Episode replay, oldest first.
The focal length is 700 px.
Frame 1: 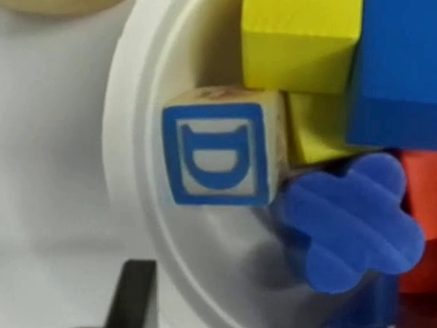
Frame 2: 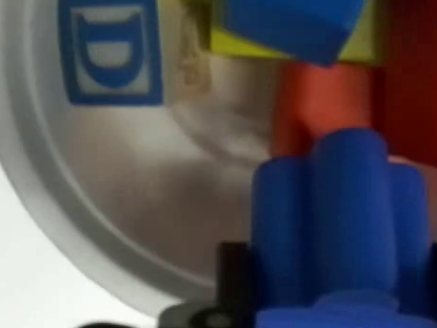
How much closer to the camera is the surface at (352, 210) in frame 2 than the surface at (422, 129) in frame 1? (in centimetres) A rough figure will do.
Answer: 3 cm
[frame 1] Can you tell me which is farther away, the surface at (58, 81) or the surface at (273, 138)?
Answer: the surface at (58, 81)
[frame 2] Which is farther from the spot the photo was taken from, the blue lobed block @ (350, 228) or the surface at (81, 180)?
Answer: the surface at (81, 180)
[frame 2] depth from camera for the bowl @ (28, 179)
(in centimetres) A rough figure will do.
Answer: 18 cm
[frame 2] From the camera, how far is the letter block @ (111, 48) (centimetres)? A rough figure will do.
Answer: 17 cm
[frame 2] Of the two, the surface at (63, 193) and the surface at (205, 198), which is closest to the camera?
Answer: the surface at (63, 193)
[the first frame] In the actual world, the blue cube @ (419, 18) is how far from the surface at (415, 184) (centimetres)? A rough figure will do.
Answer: 5 cm
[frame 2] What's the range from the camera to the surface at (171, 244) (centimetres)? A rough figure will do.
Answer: 20 cm
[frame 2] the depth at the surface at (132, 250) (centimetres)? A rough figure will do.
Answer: 19 cm
